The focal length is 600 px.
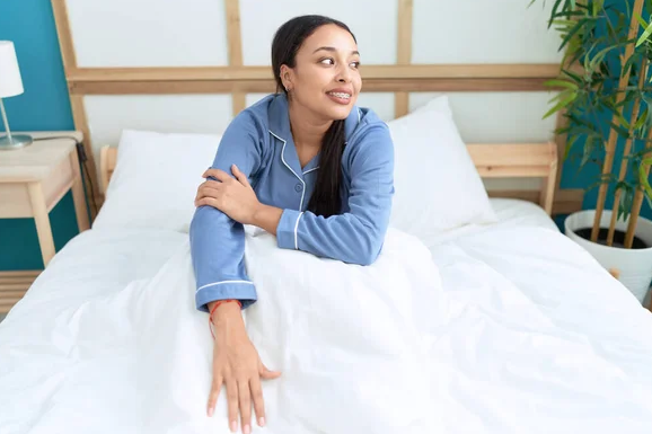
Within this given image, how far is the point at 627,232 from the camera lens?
6.82 ft

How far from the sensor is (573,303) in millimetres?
1436

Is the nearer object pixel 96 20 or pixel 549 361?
pixel 549 361

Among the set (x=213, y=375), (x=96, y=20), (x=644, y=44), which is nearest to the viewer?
(x=213, y=375)

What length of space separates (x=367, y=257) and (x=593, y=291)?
63 cm

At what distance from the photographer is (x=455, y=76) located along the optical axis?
2.23m

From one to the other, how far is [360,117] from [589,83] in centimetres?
98

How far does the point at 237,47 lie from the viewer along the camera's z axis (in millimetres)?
2198

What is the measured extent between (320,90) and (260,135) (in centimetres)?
20

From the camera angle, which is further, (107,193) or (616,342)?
(107,193)

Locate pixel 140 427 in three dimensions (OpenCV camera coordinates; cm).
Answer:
(-32, 37, 104)

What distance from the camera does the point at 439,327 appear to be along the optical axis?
1.32 meters

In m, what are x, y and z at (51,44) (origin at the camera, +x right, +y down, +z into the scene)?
(-1.00, -0.63, 2.19)

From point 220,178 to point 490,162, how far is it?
1256mm

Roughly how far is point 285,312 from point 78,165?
1422 mm

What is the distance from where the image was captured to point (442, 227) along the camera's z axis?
6.42 ft

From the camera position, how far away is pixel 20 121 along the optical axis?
2277 millimetres

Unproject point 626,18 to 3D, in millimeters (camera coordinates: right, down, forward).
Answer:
(1096, -724, 2183)

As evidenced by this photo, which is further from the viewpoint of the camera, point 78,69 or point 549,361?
point 78,69

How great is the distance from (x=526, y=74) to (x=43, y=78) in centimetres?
179

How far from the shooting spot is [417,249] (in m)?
1.35

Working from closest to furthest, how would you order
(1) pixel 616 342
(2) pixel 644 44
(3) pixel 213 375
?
1. (3) pixel 213 375
2. (1) pixel 616 342
3. (2) pixel 644 44

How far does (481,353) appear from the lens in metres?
1.24
